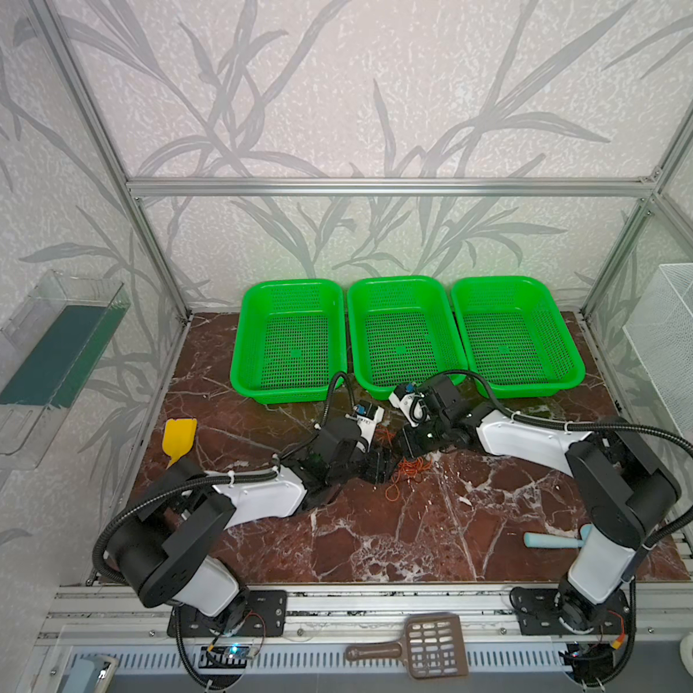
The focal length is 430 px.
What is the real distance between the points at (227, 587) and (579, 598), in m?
0.534
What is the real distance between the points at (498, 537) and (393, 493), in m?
0.222
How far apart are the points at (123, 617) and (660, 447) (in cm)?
116.9
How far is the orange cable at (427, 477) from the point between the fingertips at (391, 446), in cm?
10.4
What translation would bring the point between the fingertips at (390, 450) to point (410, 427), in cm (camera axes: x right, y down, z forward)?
3.7, -5.7, -5.5
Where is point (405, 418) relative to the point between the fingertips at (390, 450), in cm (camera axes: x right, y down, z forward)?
2.9, -7.2, -4.3
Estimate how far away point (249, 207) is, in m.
1.022
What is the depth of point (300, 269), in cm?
117.0
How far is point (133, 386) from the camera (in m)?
1.033
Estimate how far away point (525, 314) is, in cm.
121.7
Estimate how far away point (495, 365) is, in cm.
110.6
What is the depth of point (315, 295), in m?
1.205
